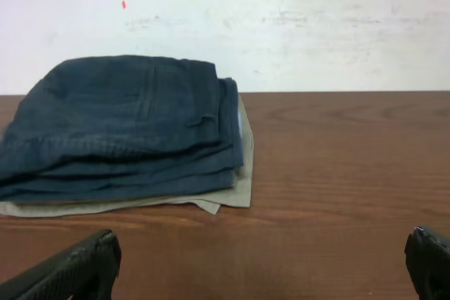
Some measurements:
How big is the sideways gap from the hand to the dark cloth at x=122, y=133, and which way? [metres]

0.154 left

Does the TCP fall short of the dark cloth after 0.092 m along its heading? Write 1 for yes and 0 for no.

1

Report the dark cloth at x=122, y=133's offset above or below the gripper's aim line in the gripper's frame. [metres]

0.069 down

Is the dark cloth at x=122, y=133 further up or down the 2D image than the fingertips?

up

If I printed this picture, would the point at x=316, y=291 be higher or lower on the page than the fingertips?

lower

